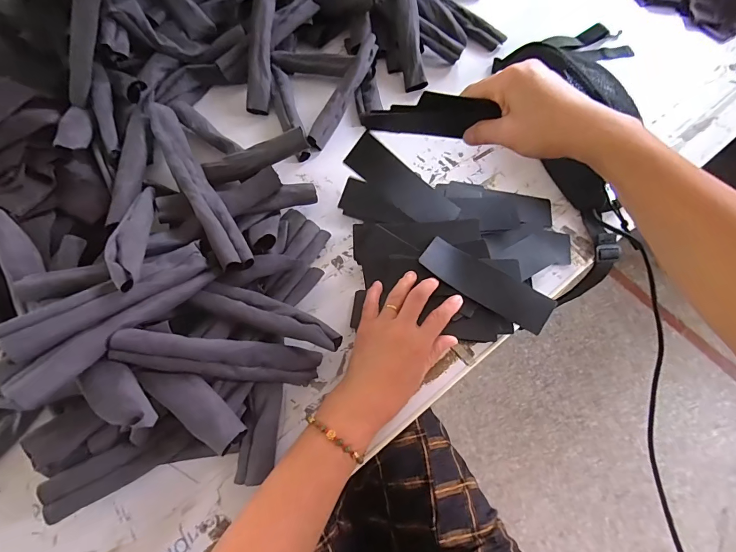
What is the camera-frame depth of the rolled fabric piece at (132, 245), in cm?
38.1
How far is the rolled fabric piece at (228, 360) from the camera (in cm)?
35.2
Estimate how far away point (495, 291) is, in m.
0.39
